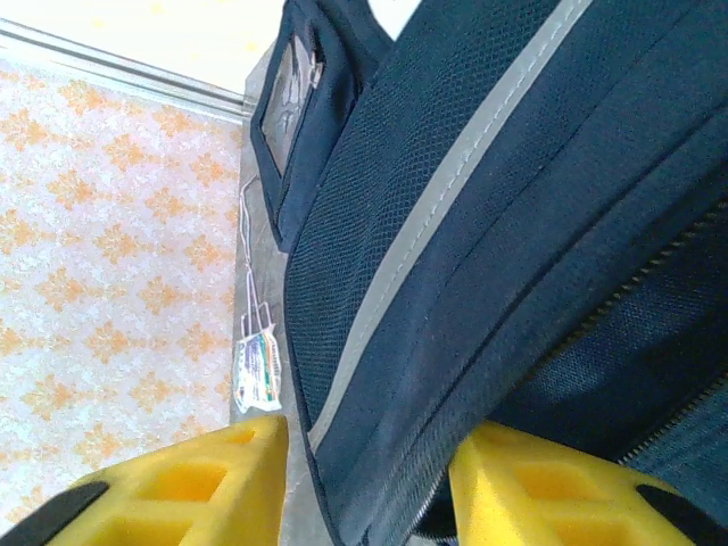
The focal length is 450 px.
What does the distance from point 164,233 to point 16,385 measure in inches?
10.77

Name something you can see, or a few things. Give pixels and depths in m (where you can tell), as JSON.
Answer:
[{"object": "packet", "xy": [257, 370], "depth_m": 0.540}, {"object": "bag", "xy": [478, 284]}]

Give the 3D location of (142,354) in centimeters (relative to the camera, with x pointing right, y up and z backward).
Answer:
(-33.3, -12.5, -65.2)

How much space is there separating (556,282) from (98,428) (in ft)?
2.323

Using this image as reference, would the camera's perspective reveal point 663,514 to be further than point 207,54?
No

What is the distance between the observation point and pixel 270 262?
55.6cm

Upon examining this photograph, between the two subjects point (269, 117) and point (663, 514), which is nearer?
point (663, 514)

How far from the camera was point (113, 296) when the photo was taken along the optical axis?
2.098ft

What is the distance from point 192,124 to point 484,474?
2.555 ft

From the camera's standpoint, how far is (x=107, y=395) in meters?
0.622

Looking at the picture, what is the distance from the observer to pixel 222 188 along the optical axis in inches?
29.38

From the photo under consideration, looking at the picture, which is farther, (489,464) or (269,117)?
(269,117)

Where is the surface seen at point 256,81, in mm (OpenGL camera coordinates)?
(-170, 284, -670)

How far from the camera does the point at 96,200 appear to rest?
640 millimetres

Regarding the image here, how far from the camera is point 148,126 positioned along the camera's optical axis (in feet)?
2.267

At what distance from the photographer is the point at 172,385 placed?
2.196 ft

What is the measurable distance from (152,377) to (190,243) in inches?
8.27

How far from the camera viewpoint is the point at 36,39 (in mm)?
604
